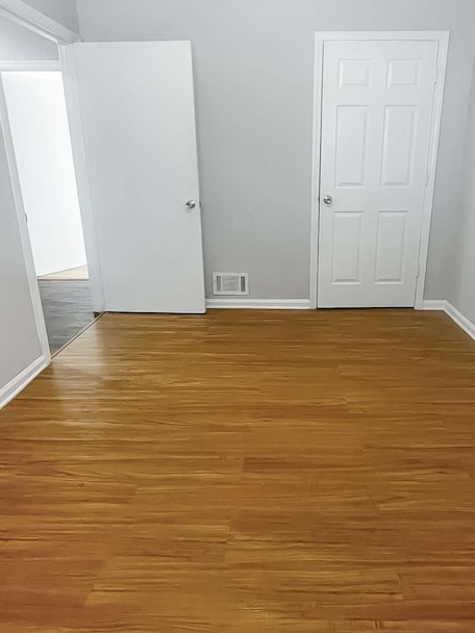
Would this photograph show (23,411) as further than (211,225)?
No

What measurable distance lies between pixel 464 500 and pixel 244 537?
907 millimetres

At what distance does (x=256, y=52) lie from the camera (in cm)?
387

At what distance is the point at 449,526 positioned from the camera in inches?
69.5

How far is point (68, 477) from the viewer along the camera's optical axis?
2.12 meters

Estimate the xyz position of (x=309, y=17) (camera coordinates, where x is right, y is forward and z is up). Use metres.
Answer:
(0.54, 3.78, 2.21)

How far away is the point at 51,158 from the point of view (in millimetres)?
6279

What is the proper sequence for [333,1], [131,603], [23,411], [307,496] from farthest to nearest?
[333,1]
[23,411]
[307,496]
[131,603]

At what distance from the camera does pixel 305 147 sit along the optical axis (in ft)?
13.2

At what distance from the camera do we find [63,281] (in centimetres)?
575

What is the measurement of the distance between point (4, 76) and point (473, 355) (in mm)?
5526

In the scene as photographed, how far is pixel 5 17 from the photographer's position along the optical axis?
3.05 meters

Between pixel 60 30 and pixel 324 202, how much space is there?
2276mm

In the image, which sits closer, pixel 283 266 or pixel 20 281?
pixel 20 281

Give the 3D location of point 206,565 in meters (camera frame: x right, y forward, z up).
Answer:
(-0.10, 1.61, -0.85)

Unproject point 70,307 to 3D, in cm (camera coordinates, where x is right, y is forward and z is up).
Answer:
(-159, 467, 8)

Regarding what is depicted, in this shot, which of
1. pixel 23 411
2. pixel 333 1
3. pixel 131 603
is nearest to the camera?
pixel 131 603

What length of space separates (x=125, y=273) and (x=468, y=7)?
329 centimetres

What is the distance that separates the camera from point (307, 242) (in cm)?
421

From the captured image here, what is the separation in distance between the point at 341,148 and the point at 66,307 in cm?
284

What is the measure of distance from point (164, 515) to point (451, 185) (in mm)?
3487

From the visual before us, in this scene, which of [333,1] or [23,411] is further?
[333,1]

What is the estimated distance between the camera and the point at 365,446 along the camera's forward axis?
7.51 feet
